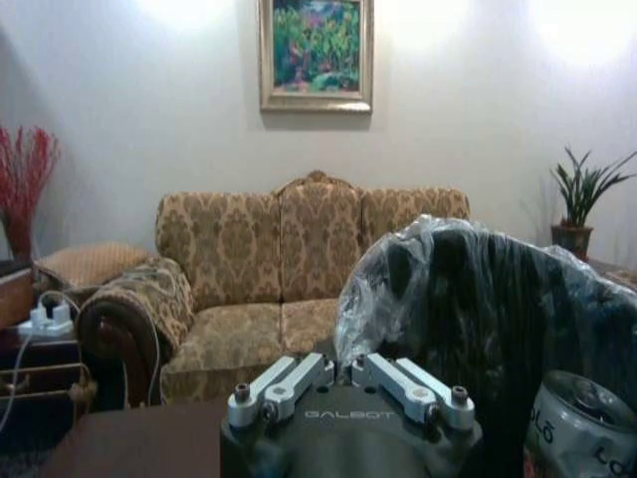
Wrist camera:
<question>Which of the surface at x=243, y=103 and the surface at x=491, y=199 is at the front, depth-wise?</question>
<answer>surface at x=243, y=103</answer>
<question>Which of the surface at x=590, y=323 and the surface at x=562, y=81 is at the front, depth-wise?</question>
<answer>surface at x=590, y=323</answer>
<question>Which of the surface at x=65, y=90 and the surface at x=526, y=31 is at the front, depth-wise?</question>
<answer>surface at x=65, y=90</answer>
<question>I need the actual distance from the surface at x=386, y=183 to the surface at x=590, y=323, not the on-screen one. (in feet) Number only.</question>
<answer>7.3</answer>
